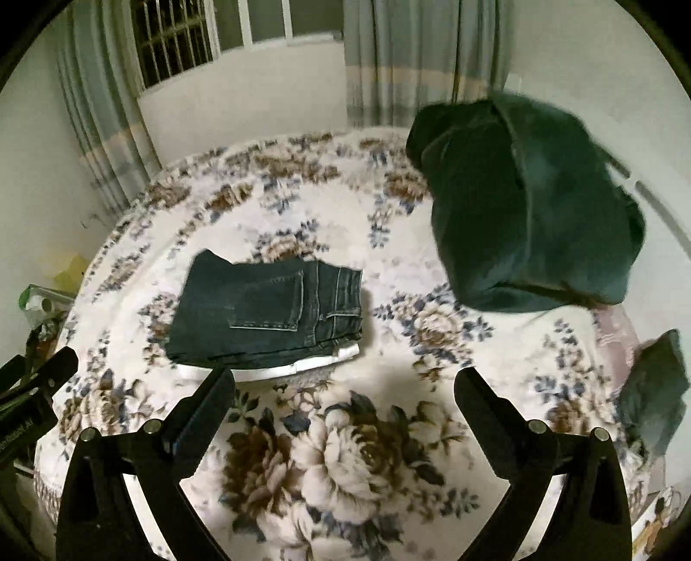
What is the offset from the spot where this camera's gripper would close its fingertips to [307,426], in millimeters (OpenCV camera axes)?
(-56, 170, 241)

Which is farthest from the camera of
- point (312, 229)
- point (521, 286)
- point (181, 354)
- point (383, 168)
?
point (383, 168)

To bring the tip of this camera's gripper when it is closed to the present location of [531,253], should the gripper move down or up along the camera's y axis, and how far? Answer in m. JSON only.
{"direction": "up", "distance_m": 0.105}

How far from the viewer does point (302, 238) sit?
626mm

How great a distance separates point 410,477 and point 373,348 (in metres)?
0.228

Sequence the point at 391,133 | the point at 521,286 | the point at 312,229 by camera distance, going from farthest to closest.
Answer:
the point at 391,133, the point at 312,229, the point at 521,286

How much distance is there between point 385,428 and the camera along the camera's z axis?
0.368 meters

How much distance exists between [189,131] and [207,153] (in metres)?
0.435

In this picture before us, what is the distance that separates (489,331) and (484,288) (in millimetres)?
92

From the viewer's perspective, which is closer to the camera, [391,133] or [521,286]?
[521,286]

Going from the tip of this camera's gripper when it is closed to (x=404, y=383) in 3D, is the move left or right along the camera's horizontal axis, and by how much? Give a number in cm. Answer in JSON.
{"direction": "right", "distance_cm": 9.9}

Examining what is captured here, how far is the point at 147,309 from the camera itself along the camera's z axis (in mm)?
507

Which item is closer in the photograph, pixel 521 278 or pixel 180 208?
pixel 521 278

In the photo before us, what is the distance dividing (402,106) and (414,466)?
4.909ft

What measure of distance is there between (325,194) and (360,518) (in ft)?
2.514

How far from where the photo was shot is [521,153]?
1.431ft

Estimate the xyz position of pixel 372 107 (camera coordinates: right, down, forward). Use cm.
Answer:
(15.2, -95.7, 113.3)

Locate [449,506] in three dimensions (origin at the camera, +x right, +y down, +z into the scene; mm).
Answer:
(159, 320, 277)

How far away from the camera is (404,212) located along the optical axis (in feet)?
2.221

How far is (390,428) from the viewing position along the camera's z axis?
36.7 centimetres

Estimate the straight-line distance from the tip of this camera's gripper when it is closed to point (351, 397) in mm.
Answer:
301

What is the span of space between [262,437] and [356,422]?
149 millimetres

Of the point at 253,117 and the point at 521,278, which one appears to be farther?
the point at 253,117

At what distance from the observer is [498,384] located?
0.394m

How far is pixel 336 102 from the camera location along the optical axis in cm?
116.9

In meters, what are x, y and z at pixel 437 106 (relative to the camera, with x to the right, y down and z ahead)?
(0.299, -0.589, 0.656)

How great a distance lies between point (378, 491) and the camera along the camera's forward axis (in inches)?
12.01
